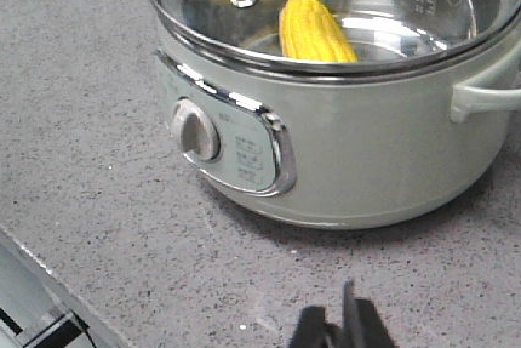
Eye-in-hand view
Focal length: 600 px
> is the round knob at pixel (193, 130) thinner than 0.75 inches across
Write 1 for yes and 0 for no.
0
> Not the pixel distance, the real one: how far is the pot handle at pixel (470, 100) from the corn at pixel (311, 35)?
5.4 inches
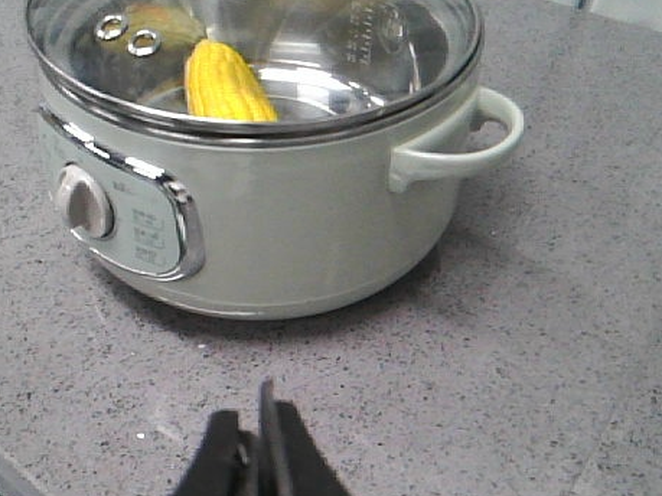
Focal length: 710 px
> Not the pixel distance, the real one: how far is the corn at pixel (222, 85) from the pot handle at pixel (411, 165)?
5.5 inches
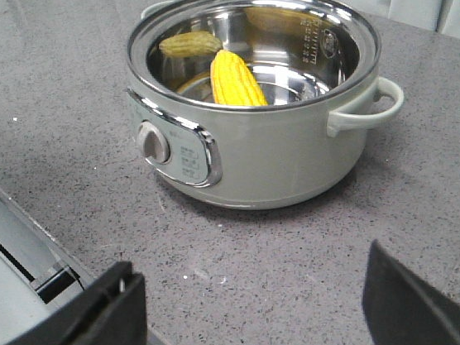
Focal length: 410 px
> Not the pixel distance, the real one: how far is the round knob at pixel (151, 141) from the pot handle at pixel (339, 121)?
6.3 inches
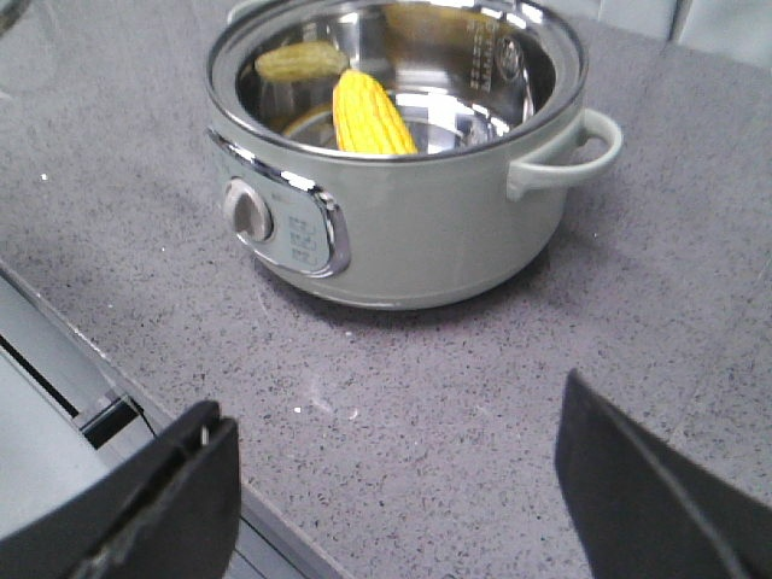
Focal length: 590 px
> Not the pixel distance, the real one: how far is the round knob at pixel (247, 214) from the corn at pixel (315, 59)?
6.4 inches
